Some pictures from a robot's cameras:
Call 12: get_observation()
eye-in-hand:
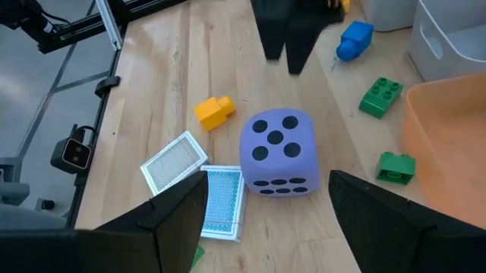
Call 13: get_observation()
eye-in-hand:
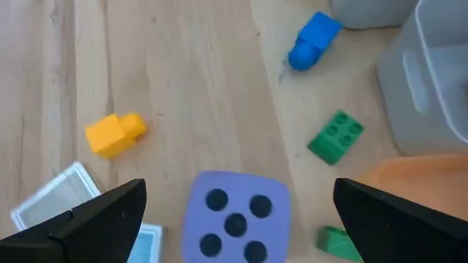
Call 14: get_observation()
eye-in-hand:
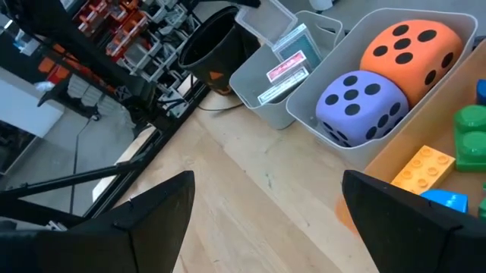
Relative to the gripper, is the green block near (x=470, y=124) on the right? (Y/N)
Y.
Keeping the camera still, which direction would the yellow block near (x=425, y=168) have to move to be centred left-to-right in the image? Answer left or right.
Left.
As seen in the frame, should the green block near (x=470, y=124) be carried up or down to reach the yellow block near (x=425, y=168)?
Down.
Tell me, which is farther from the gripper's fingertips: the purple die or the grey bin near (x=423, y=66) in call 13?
The grey bin.
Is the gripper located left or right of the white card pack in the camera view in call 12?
Right.
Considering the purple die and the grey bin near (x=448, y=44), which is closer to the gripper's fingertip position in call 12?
The purple die.
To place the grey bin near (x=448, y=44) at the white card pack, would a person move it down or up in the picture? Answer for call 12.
Down.
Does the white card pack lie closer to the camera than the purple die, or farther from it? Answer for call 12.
Farther.
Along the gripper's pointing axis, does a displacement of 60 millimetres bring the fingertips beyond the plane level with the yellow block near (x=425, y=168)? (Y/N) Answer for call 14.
N.
